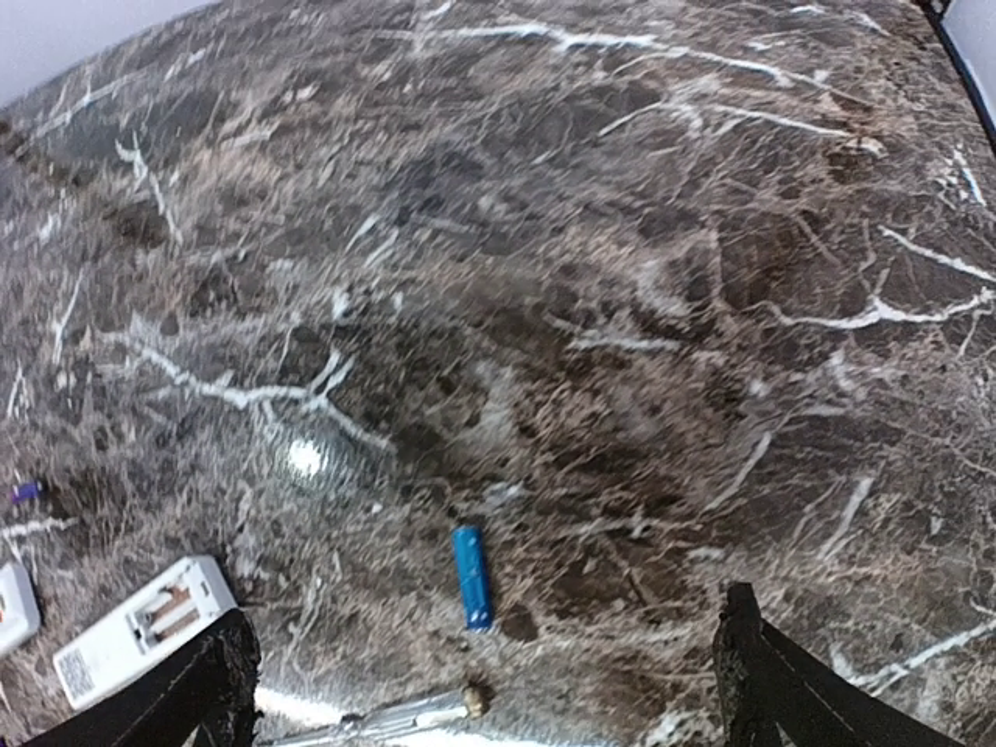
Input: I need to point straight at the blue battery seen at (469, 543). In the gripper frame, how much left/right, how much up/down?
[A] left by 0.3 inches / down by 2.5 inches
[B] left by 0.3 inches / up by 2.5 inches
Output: A
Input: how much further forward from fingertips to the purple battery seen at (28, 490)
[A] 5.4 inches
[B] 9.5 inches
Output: A
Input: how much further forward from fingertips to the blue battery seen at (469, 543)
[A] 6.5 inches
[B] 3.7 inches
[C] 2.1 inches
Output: B
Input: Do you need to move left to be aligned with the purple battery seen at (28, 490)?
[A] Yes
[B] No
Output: A
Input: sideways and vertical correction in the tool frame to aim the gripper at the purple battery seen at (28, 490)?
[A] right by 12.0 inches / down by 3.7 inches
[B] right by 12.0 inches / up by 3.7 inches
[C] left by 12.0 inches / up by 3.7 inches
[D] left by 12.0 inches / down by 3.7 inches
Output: D
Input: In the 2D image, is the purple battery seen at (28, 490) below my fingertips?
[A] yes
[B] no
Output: B
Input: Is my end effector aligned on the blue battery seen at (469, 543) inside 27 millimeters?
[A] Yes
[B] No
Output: B
